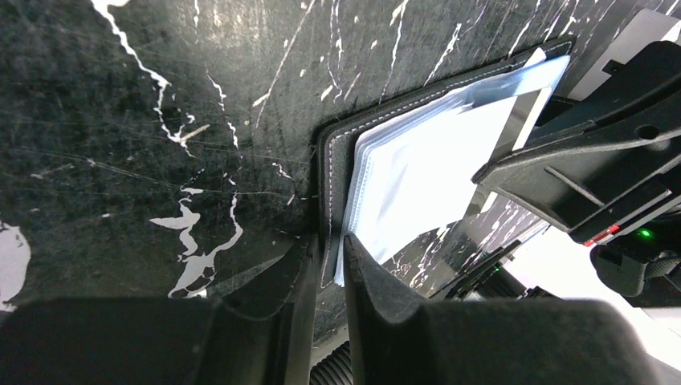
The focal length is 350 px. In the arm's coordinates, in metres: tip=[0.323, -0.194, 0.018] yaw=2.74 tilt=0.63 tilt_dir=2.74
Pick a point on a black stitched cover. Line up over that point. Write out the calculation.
Black stitched cover: pixel (336, 160)
Where the gripper would land: (328, 237)
Gap right in the image ≈ 0.003 m
Gap up in the image ≈ 0.045 m
Image right, in the arm's axes = (cos(yaw), sin(yaw)) = (cos(2.74), sin(2.74)) = (-0.920, 0.391)
Image up, in the arm's axes = (-sin(yaw), cos(yaw)) = (-0.391, -0.920)
Move = gap right × image right + gap up × image up = 0.003 × (-0.920, 0.391) + 0.045 × (-0.391, -0.920) = (-0.020, -0.040) m
Goal = tip + move = (0.323, -0.194) + (-0.020, -0.040) = (0.303, -0.234) m
Distance to move = √((-0.020)² + (-0.040)²) = 0.045 m
Lined up before the move (within 0.02 m)? 0.045 ≥ 0.02, so no
